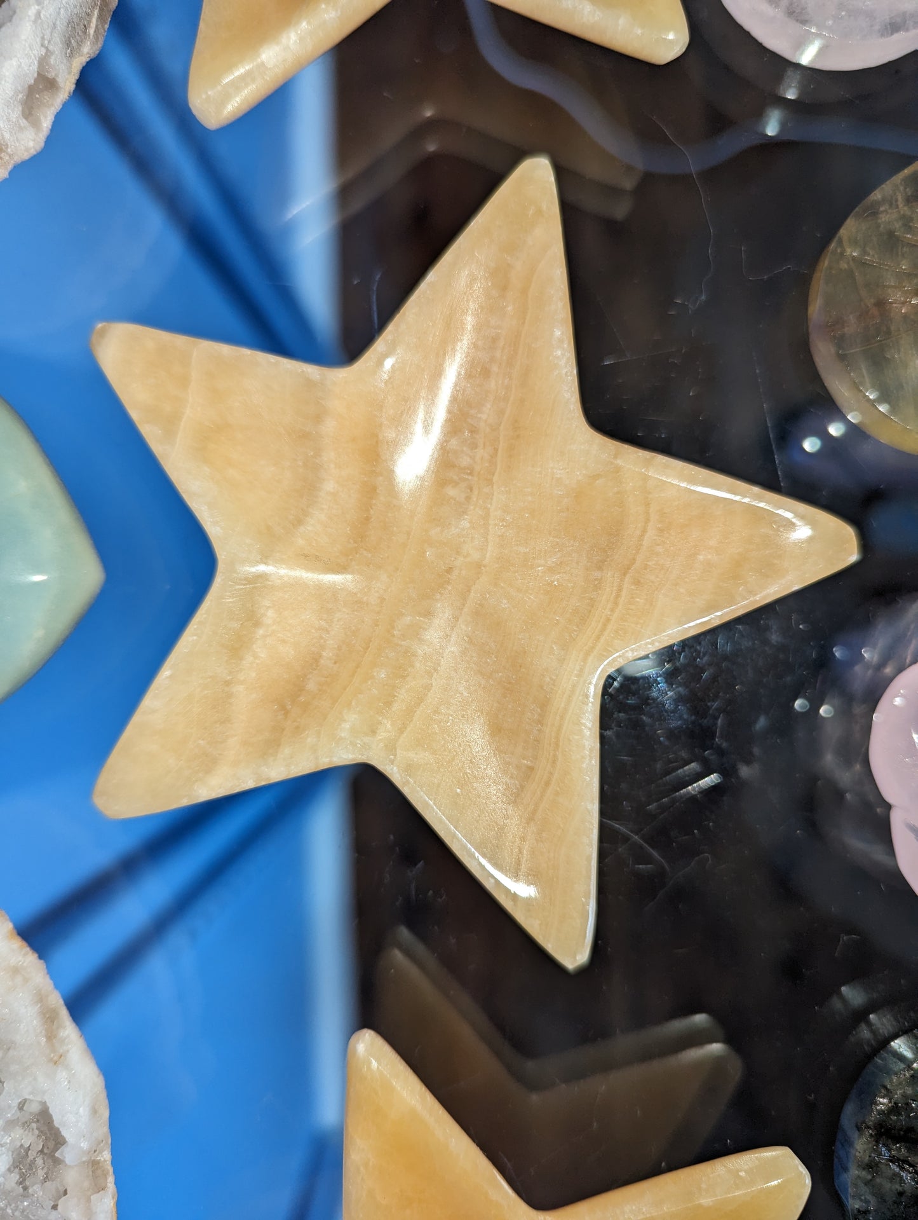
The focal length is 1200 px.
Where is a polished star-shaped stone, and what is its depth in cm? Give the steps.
Position in the image: (436, 568)
Endpoints: (216, 580), (850, 531)
Size in the image = √((850 - 216)² + (580 - 531)²) = 636 px
Physical size ≈ 5.0 cm
Distance = focal length × physical size / size in the image = 1200 × 5.0 / 636 = 9.4 cm
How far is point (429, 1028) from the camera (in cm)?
10.0
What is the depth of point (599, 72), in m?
0.10
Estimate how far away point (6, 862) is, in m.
0.10
